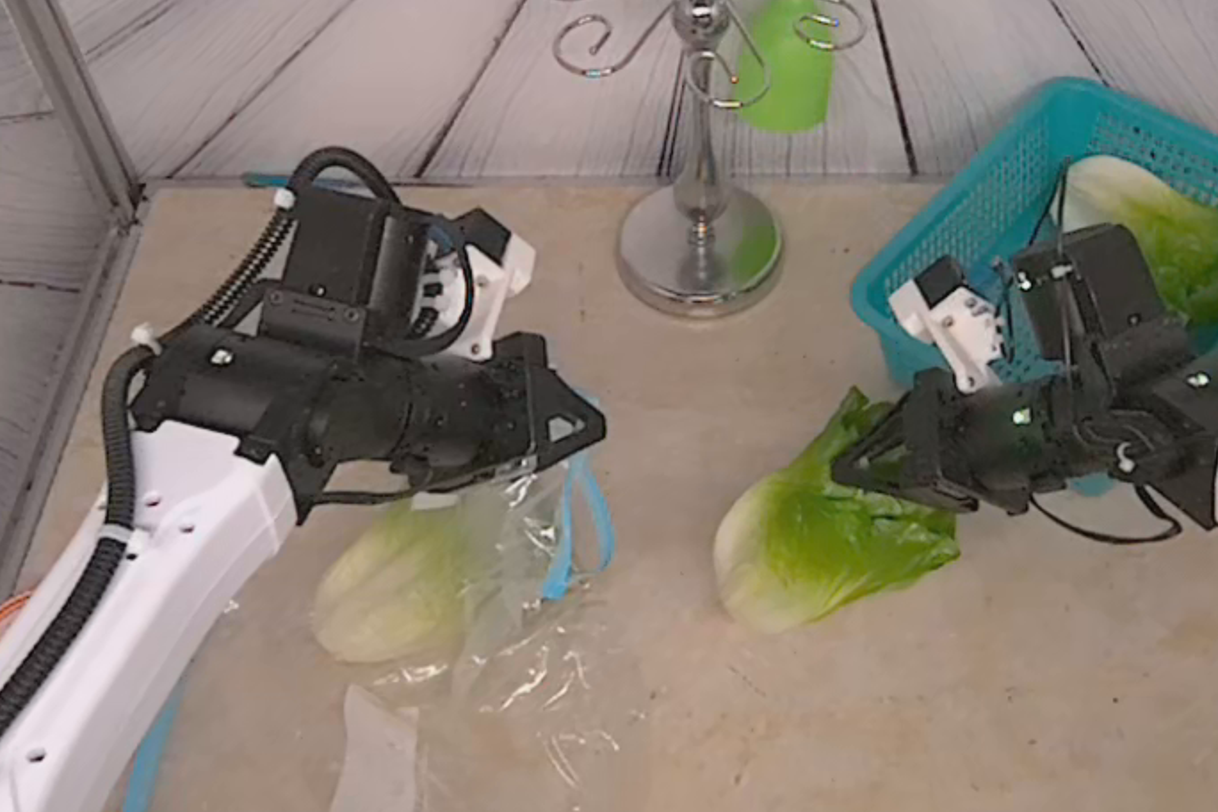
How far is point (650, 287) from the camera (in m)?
1.156
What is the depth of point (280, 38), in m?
1.156
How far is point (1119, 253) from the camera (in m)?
0.675
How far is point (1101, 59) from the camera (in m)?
1.179
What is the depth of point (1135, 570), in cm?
98.5
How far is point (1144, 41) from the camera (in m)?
1.168
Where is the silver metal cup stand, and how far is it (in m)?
(713, 31), 0.976 m
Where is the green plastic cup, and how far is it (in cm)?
(786, 56), 108.3 cm
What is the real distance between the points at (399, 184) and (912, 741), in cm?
68.7
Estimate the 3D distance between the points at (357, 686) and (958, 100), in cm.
70.6
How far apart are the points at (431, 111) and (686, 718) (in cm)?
59.3
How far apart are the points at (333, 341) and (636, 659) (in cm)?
43.0
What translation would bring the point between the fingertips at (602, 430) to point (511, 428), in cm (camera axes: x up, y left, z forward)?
1.1, 4.0, -9.5
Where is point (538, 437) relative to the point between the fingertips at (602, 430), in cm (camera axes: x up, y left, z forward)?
0.8, 2.5, -10.7
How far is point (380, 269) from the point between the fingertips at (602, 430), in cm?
20.0
